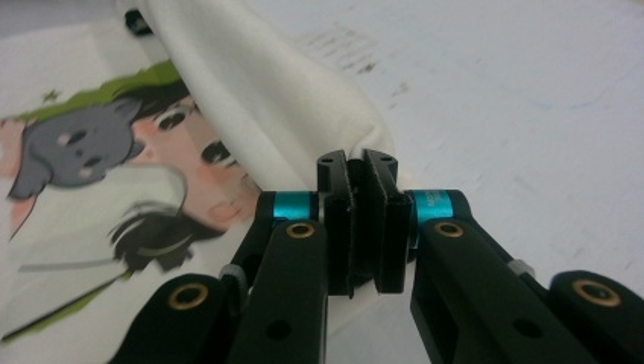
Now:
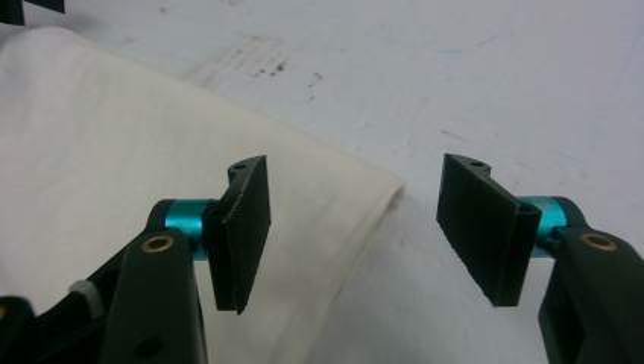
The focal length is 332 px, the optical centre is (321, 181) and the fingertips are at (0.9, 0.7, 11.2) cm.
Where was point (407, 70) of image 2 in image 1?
[493, 109]
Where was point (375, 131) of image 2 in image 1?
[449, 156]
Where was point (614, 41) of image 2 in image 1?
out of view
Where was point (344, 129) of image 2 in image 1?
[417, 145]
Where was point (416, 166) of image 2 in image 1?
[482, 202]
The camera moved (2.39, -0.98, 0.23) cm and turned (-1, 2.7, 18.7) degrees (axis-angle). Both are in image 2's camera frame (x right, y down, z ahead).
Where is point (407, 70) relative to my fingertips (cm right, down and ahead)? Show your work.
In image 1: (493, 109)
Lens distortion: small
Corrected for the turn = (493, 109) rotated by (1, -2.7, -18.7) degrees = (442, 56)
Shift in x = 442 - 407 = 35 px
Pixels from centre = 442 - 321 = 121 px
Depth = (focal length * move right - pixels from centre * move ahead) / shift = (332 * 2.39 - 121 * 0.23) / 35 = (793.48 - 27.83) / 35 = 765.65 / 35 = 21.9 cm
Right of the camera = (x - centre x) * depth / focal length = (407 - 321) * 21.9 / 332 = 5.7 cm
Down from the camera = (y - centre y) * depth / focal length = (70 - 181) * 21.9 / 332 = -7.3 cm
From the fingertips = (right, down, depth) - fingertips = (5.7, -7.3, 21.9) - (0.9, 0.7, 11.2) = (4.8, -8.0, 10.7) cm
Between the fingers? no
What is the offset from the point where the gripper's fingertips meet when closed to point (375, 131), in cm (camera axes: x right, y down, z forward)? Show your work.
In image 1: (449, 156)
Lens distortion: small
Corrected for the turn = (449, 156) rotated by (1, -2.7, -18.7) degrees = (417, 114)
Shift in x = 417 - 375 = 42 px
Pixels from centre = 417 - 321 = 96 px
Depth = (focal length * move right - pixels from centre * move ahead) / shift = (332 * 2.39 - 96 * 0.23) / 42 = (793.48 - 22.08) / 42 = 771.4 / 42 = 18.4 cm
Right of the camera = (x - centre x) * depth / focal length = (375 - 321) * 18.4 / 332 = 3.0 cm
Down from the camera = (y - centre y) * depth / focal length = (131 - 181) * 18.4 / 332 = -2.8 cm
From the fingertips = (right, down, depth) - fingertips = (3.0, -2.8, 18.4) - (0.9, 0.7, 11.2) = (2.1, -3.5, 7.2) cm
Between the fingers? no
